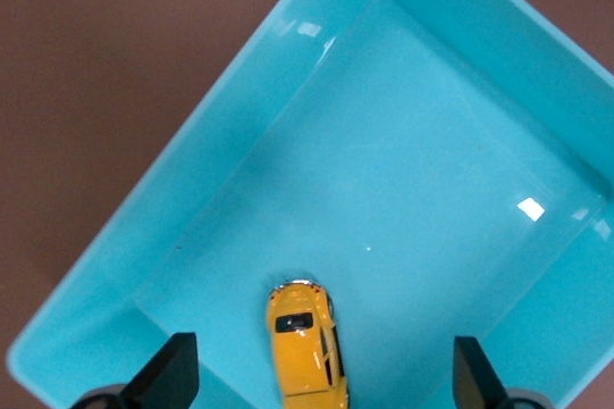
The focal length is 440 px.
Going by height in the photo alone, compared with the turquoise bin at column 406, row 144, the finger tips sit lower.
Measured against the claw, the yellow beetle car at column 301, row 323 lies left.
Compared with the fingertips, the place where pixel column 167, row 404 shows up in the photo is lower.
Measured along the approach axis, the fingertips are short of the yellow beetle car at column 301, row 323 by 5 inches.
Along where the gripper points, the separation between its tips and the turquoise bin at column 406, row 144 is 6 inches.
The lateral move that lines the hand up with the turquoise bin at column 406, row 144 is 2 inches to the right.
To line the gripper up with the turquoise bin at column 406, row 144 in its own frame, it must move 3 inches up.
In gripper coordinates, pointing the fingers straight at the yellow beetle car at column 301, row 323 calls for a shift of 1 inch to the left and 2 inches down.
